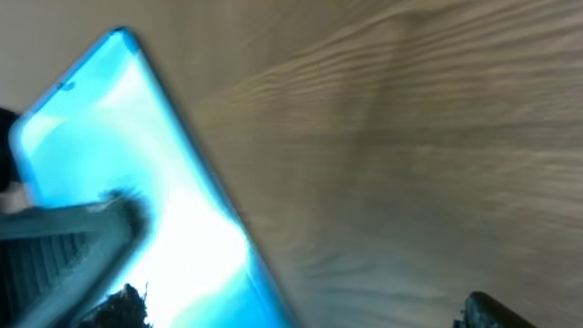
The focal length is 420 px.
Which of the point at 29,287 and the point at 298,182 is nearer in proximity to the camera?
the point at 29,287

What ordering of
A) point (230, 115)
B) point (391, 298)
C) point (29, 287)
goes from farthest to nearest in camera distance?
point (230, 115) > point (391, 298) > point (29, 287)

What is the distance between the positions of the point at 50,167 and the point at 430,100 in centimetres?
18.3

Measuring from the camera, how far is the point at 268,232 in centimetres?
49.1

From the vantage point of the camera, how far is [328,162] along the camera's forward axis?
1.116ft

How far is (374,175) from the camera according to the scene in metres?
0.28

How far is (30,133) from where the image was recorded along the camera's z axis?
0.17 metres

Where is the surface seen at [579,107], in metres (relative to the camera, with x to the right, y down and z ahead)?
(0.110, -0.022, 0.154)

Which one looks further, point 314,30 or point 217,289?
point 314,30

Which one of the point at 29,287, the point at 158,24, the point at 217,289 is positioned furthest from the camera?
the point at 158,24

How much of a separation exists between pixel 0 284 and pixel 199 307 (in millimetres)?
78

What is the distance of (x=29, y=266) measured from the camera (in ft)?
0.49

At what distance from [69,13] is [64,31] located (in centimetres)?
3.6

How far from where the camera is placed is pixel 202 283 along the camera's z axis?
5.08 inches

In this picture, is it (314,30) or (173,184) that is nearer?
(173,184)

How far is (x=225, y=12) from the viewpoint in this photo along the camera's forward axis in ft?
1.85

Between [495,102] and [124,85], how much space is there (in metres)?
0.16

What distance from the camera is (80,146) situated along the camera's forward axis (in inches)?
6.13

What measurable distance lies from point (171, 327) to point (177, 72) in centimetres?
81.4

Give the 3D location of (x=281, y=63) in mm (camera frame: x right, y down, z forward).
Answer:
(-9, -97, 407)

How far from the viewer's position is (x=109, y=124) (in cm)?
14.9

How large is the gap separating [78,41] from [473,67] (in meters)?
0.81

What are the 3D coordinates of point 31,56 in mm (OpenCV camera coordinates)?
(-477, -198, 792)
